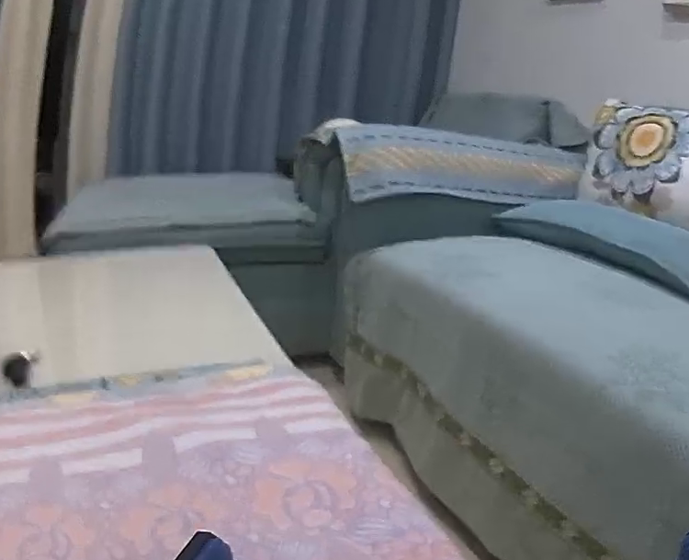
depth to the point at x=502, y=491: 0.8 metres.
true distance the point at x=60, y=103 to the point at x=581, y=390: 2.3 metres.
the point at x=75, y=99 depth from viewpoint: 2.0 metres.
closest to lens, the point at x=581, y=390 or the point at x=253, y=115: The point at x=581, y=390.
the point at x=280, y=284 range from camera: 1.4 metres.
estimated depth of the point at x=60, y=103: 2.1 metres.
